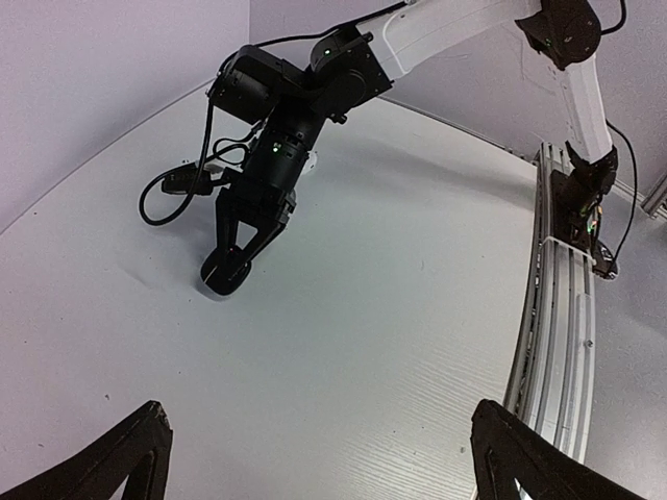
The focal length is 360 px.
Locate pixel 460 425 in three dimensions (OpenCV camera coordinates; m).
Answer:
(0.137, 0.183, 0.307)

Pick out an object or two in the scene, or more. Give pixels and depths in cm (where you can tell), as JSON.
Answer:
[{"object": "case", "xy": [224, 273], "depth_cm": 35.9}, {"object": "metal rail", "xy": [563, 302], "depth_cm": 40.7}, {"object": "black cable", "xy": [143, 203]}]

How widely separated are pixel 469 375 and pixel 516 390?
0.062 m

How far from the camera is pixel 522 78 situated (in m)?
0.584

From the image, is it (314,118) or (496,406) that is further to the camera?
(314,118)

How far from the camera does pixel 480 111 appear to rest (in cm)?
67.5

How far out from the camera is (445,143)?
627mm

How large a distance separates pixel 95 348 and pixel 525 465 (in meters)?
0.396

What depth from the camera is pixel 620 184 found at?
60.2 cm

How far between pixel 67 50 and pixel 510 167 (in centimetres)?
80.3

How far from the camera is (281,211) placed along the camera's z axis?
0.337 m

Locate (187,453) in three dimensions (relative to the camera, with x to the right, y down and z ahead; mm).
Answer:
(-125, 192, 268)

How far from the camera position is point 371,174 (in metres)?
0.538

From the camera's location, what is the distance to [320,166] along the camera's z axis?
54.1 centimetres

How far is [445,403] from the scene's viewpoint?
322 mm

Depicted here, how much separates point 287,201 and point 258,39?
25.86 inches

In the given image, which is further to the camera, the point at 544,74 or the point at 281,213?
the point at 544,74

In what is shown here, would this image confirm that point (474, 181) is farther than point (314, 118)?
Yes
